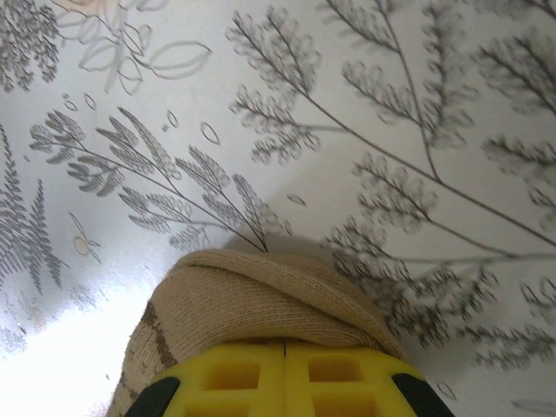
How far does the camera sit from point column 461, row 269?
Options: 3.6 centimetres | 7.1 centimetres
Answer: 7.1 centimetres
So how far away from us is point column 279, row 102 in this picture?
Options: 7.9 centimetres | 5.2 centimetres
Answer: 7.9 centimetres
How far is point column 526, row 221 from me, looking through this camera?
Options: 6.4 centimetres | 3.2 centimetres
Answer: 6.4 centimetres
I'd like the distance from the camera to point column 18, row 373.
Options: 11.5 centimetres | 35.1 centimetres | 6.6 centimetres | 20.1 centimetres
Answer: 20.1 centimetres
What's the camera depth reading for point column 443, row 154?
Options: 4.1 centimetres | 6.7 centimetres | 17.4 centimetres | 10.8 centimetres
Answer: 6.7 centimetres
